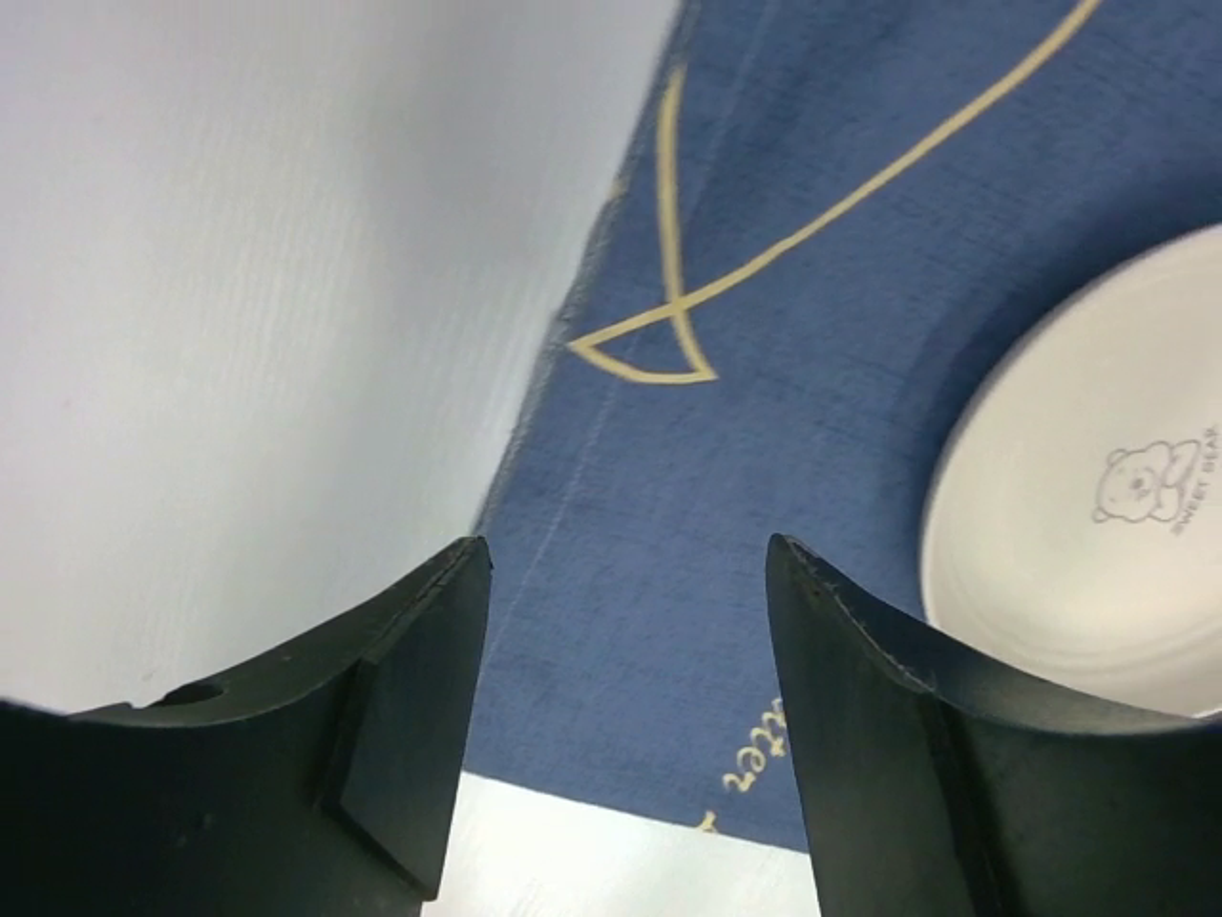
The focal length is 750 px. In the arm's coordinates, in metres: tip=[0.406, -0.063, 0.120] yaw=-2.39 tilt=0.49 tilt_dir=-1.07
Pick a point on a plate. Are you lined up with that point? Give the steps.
Plate: at (1072, 543)
Spot straight below the gripper: (589, 402)
Gap right in the image: about 0.180 m
Gap up in the image: about -0.064 m
Image right, in the arm's axes = (cos(yaw), sin(yaw)) = (cos(-2.39), sin(-2.39)) = (-0.731, -0.683)
Image up, in the arm's axes = (-sin(yaw), cos(yaw)) = (0.683, -0.731)
Move = gap right * image right + gap up * image up = 0.180 * (-0.731, -0.683) + (-0.064) * (0.683, -0.731) = (-0.175, -0.076) m
Goal = tip + move = (0.406, -0.063) + (-0.175, -0.076) = (0.231, -0.139) m
Distance to move = sqrt((-0.175)^2 + (-0.076)^2) = 0.191 m
Lined up (within 0.02 m)? 0.191 >= 0.02, so no
